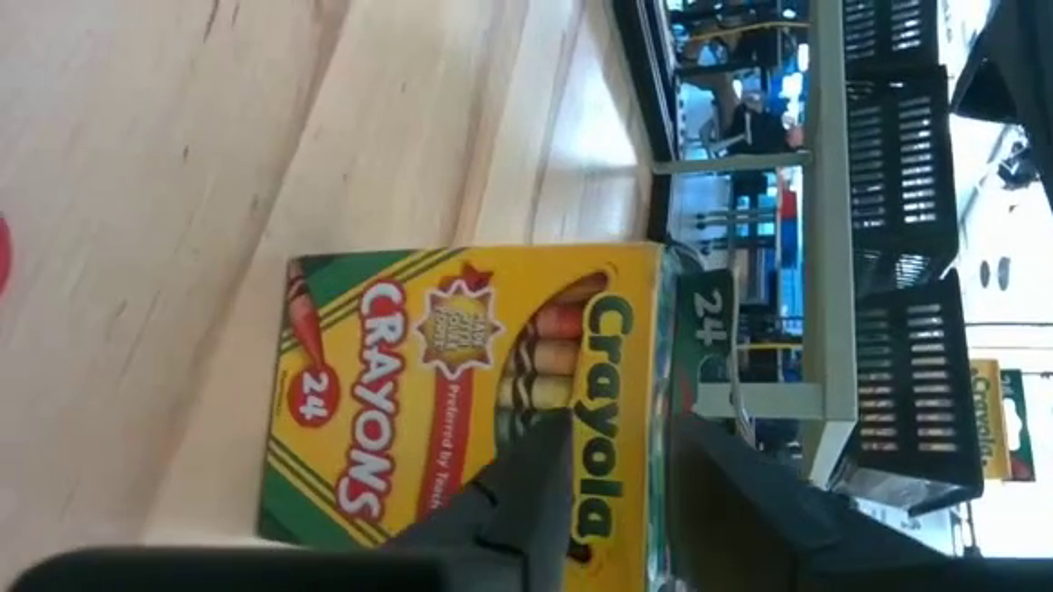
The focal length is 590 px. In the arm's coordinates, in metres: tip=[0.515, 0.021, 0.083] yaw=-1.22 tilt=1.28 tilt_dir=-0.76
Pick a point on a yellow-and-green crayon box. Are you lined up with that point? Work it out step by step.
Yellow-and-green crayon box: at (471, 418)
Going straight down, the gripper lands at: (247, 417)
Gap right in the picture ~ 0.006 m
Gap up in the picture ~ 0.001 m
Picture right, in the arm's axes = (cos(yaw), sin(yaw)) = (cos(-1.22), sin(-1.22)) = (0.344, -0.939)
Picture up, in the arm's axes = (-sin(yaw), cos(yaw)) = (0.939, 0.344)
Move = gap right * picture right + gap up * picture up = 0.006 * (0.344, -0.939) + 0.001 * (0.939, 0.344) = (0.003, -0.005) m
Goal = tip + move = (0.515, 0.021) + (0.003, -0.005) = (0.518, 0.016) m
Distance to move = sqrt(0.003**2 + (-0.005)**2) = 0.006 m
Lined up (within 0.02 m)? 0.006 < 0.02, so yes
